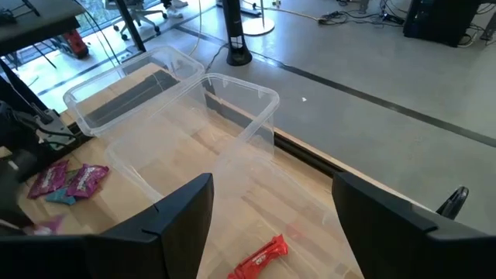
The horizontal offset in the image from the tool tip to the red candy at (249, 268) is 1.7 centimeters to the left.
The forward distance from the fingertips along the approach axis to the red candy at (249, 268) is 19.3 centimeters.
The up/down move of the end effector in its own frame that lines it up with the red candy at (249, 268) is 26.3 centimeters down.
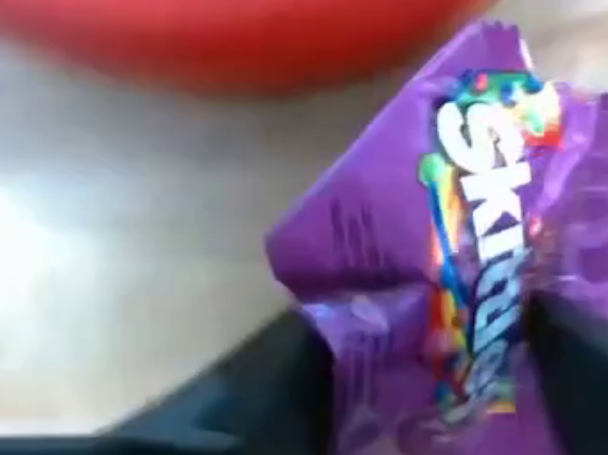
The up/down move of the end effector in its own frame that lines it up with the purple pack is 2.7 centimeters up.
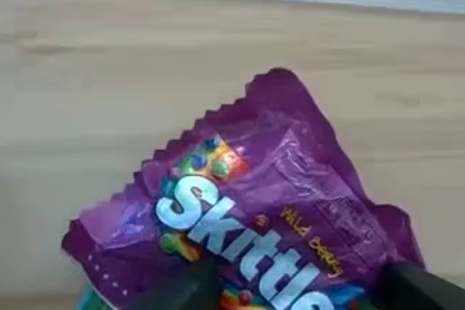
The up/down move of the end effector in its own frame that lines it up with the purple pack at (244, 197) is 2.1 centimeters up.
